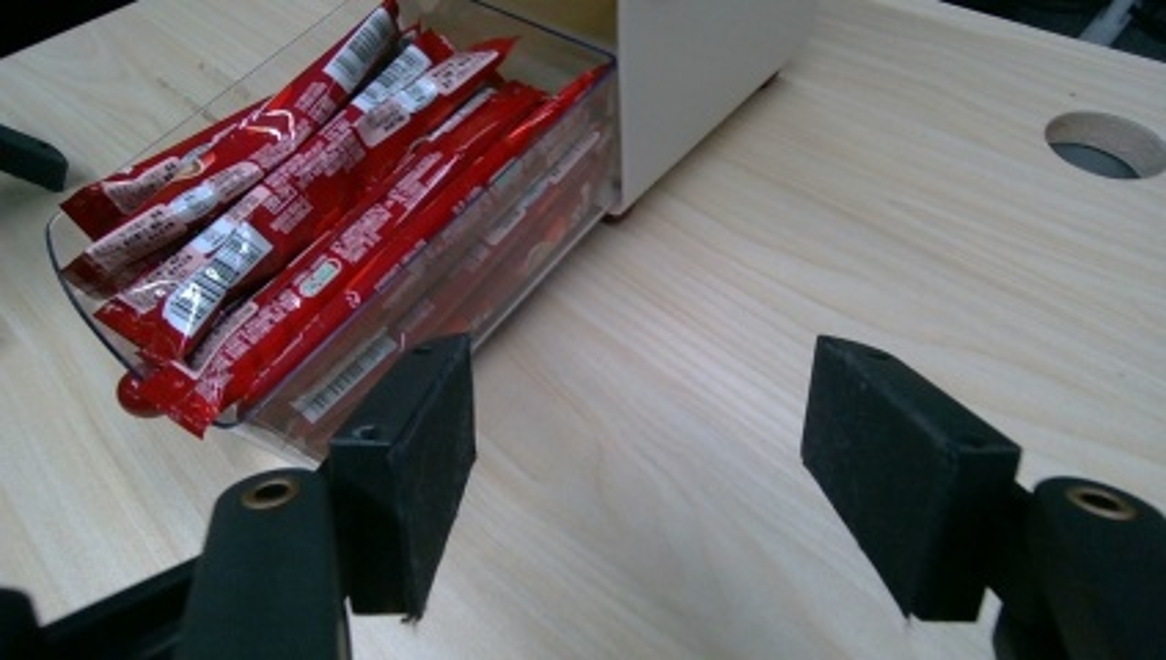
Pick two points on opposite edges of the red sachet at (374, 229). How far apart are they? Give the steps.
True size: about 14.8 cm
Endpoints: (165, 414), (533, 91)
Apparent size = sqrt((533 - 165)^2 + (414 - 91)^2) = 490 px
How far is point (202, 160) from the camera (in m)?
0.202
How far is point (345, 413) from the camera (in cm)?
18.1
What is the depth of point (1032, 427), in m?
0.198
